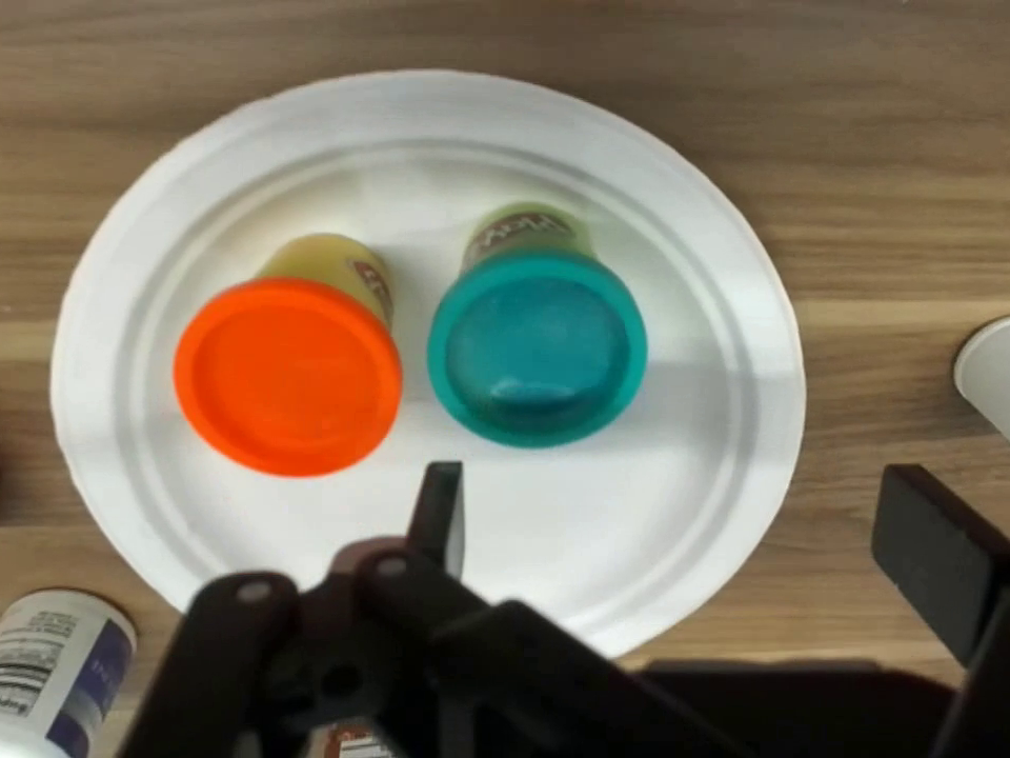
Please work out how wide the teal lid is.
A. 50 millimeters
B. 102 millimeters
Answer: A
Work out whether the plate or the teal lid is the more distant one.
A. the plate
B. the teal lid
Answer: A
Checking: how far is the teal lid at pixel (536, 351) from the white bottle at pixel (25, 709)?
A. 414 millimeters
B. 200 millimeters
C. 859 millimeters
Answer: B
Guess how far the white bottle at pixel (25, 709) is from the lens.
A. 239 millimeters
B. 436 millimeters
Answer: A
